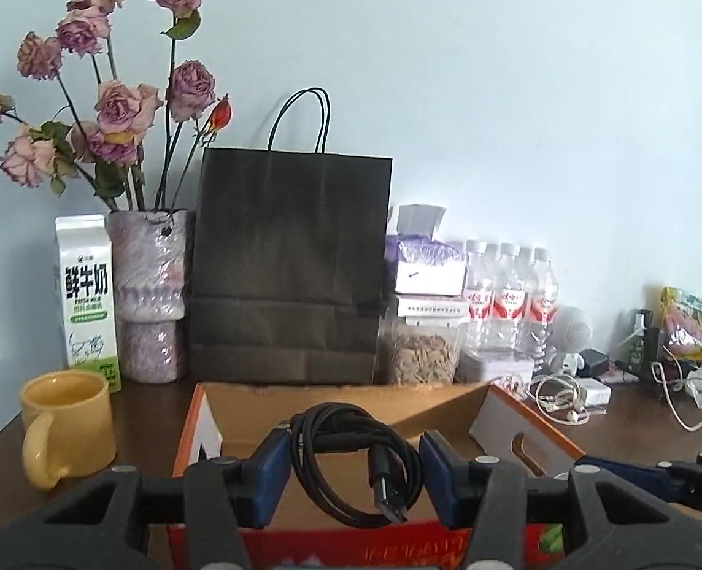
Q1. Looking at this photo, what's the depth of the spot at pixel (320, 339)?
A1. 0.613m.

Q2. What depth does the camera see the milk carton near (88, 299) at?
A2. 0.511m.

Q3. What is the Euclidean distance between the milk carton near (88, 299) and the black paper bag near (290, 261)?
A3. 0.270m.

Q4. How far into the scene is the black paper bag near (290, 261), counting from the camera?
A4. 0.599m.

